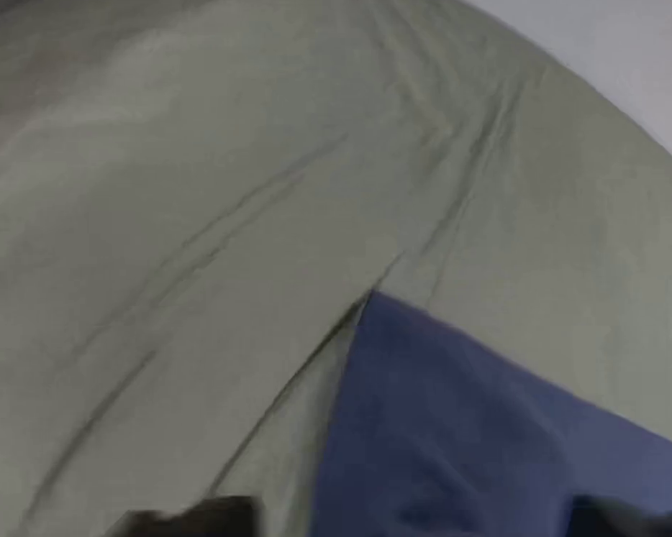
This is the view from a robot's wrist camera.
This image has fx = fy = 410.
Comparing pixel (498, 142) with pixel (285, 465), the object at greater depth is pixel (498, 142).
The straight-line distance between pixel (143, 22) and pixel (663, 200) is 80.8 cm.
From pixel (465, 83) to pixel (498, 142) it is 12.5 cm.
The depth of pixel (143, 22) is 33.7 cm.
The distance separating pixel (422, 459) and pixel (447, 16) is roughly 77.7 cm.
Pixel (422, 459) lies at roughly 16.9 cm from the camera.
Pixel (447, 16) has a depth from the camera of 67.2 cm.
Pixel (663, 200) is at a depth of 56.9 cm.
